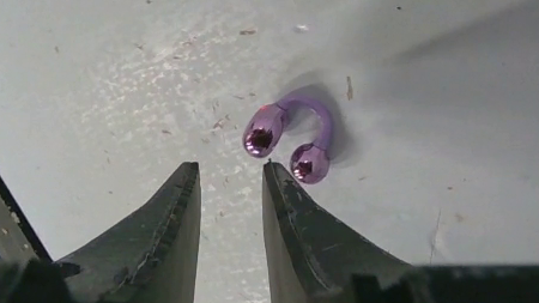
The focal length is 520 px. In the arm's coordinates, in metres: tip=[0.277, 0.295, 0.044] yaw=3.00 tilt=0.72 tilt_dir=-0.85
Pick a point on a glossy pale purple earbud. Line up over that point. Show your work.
Glossy pale purple earbud: pixel (261, 134)
Spot straight below the gripper: (266, 143)
Offset right in the image ≈ -0.002 m
Offset up in the image ≈ 0.003 m
Image right, in the arm's axes = (cos(yaw), sin(yaw)) = (cos(3.00), sin(3.00)) = (-0.990, 0.141)
Image up, in the arm's axes = (-sin(yaw), cos(yaw)) = (-0.141, -0.990)
Move = offset right * image right + offset up * image up = -0.002 * (-0.990, 0.141) + 0.003 * (-0.141, -0.990) = (0.002, -0.003) m
Goal = tip + move = (0.277, 0.295) + (0.002, -0.003) = (0.279, 0.292) m
Length of the move = sqrt(0.002^2 + (-0.003)^2) = 0.004 m
Lined up to begin with (within 0.02 m)? 0.004 < 0.02, so yes
